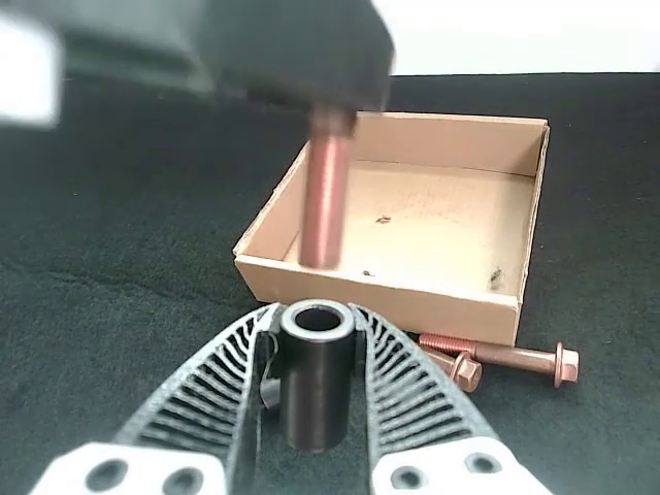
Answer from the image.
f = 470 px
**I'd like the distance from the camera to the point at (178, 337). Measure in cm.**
30.8cm

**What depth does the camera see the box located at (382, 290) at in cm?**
24.9cm

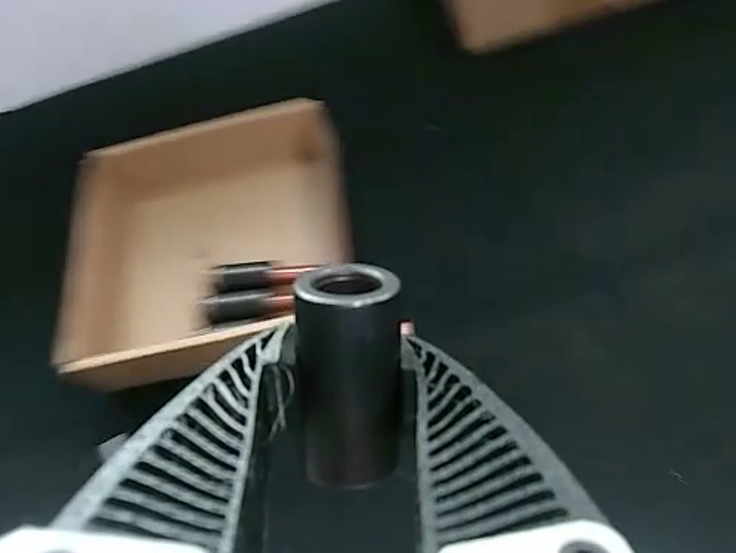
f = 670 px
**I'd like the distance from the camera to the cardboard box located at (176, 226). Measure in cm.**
46.3cm

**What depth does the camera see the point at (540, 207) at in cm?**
39.4cm

